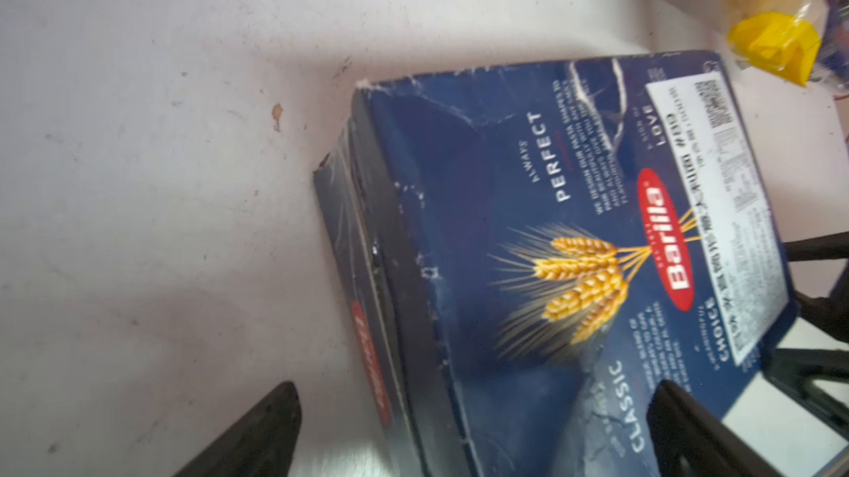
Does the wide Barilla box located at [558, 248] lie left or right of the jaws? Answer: Right
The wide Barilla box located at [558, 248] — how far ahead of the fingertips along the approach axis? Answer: Approx. 1.1 in
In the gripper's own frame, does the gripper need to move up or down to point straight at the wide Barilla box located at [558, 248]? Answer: Up
